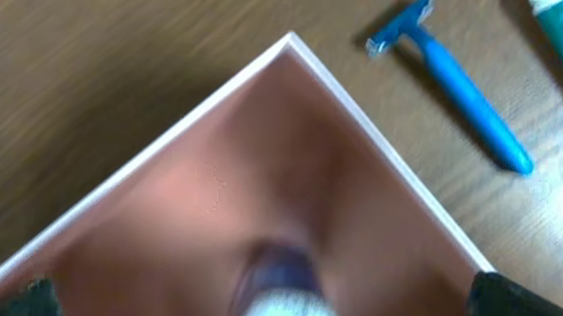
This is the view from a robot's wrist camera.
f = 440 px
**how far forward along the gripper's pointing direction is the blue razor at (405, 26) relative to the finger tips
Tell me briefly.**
175 millimeters in the pointing direction.

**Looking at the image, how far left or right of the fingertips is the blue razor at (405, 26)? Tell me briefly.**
That's 75 millimeters to the right.

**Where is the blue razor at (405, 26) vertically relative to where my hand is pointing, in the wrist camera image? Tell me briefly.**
About 26 millimeters up.

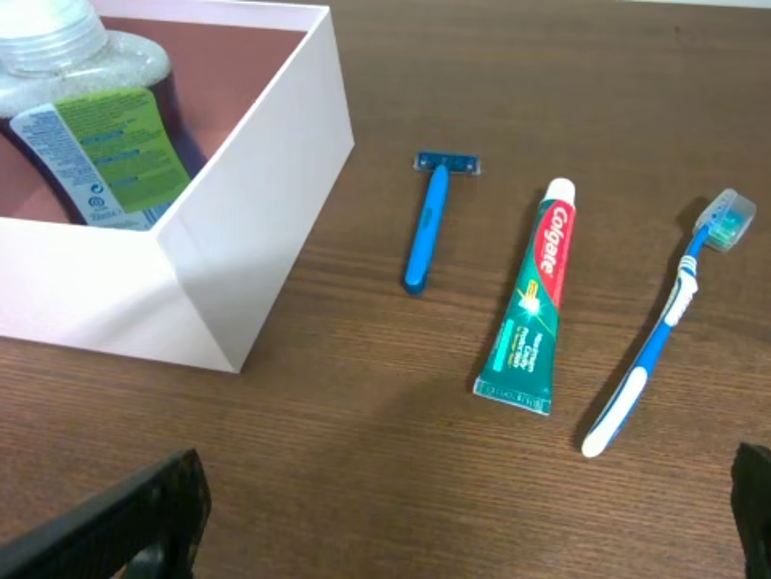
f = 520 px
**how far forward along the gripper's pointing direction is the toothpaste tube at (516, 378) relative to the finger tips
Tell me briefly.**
125 millimeters in the pointing direction.

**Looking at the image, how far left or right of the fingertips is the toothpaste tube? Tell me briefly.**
That's 26 millimeters to the right.

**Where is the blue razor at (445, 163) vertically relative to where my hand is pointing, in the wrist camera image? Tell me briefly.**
About 4 millimeters up.

